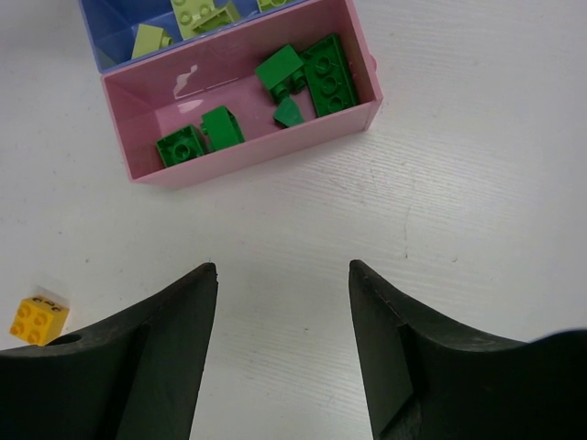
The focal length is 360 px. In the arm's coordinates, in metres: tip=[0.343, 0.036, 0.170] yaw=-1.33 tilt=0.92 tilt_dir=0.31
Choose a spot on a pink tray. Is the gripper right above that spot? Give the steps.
Pink tray: at (158, 95)
Going straight down, the gripper lands at: (307, 254)
Error right in the picture: about -0.111 m
Error up in the picture: about 0.124 m
Picture right, in the arm's axes = (cos(yaw), sin(yaw)) = (cos(-1.33), sin(-1.33)) = (0.238, -0.971)
Picture up, in the arm's axes = (-sin(yaw), cos(yaw)) = (0.971, 0.238)
Move = error right * picture right + error up * picture up = -0.111 * (0.238, -0.971) + 0.124 * (0.971, 0.238) = (0.094, 0.137) m
New position = tip + move = (0.343, 0.036) + (0.094, 0.137) = (0.437, 0.173) m
Distance to move = sqrt(0.094^2 + 0.137^2) = 0.166 m
Lined up (within 0.02 m)? 0.166 >= 0.02, so no
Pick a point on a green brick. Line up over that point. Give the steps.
Green brick: at (184, 146)
Going straight down, the gripper lands at: (307, 254)
Error right in the picture: about -0.092 m
Error up in the picture: about 0.085 m
Picture right, in the arm's axes = (cos(yaw), sin(yaw)) = (cos(-1.33), sin(-1.33)) = (0.238, -0.971)
Picture up, in the arm's axes = (-sin(yaw), cos(yaw)) = (0.971, 0.238)
Move = error right * picture right + error up * picture up = -0.092 * (0.238, -0.971) + 0.085 * (0.971, 0.238) = (0.061, 0.110) m
New position = tip + move = (0.343, 0.036) + (0.061, 0.110) = (0.404, 0.146) m
Distance to move = sqrt(0.061^2 + 0.110^2) = 0.126 m
Lined up before moving (within 0.02 m)? 0.126 >= 0.02, so no
